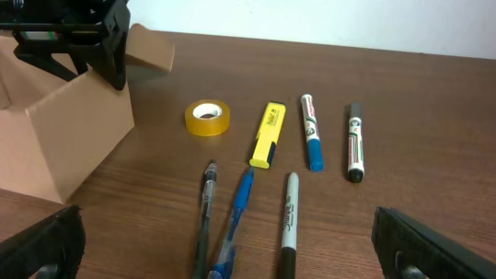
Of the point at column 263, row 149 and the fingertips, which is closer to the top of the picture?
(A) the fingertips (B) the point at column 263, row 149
B

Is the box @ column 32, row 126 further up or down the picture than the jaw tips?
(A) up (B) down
A

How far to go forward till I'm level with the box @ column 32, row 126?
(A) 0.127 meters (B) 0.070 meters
A

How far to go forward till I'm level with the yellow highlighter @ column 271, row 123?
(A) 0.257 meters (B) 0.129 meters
A

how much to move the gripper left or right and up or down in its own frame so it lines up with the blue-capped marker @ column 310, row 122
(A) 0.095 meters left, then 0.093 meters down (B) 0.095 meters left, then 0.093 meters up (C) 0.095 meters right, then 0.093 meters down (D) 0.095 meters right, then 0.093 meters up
C

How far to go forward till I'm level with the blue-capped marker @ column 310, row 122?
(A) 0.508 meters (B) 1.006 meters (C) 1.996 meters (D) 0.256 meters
D

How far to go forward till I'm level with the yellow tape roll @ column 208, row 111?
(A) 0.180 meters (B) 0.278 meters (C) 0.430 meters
B

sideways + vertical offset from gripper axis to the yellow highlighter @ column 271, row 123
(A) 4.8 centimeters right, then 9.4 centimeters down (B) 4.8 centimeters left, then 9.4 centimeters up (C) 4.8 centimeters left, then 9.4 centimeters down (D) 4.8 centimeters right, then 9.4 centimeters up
A

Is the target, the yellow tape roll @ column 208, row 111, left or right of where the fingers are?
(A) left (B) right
A

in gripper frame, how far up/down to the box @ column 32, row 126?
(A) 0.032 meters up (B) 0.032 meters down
B

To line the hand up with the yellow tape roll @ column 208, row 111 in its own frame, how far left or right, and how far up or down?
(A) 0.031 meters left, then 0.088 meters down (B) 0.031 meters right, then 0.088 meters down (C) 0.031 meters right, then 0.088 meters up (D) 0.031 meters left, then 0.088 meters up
A

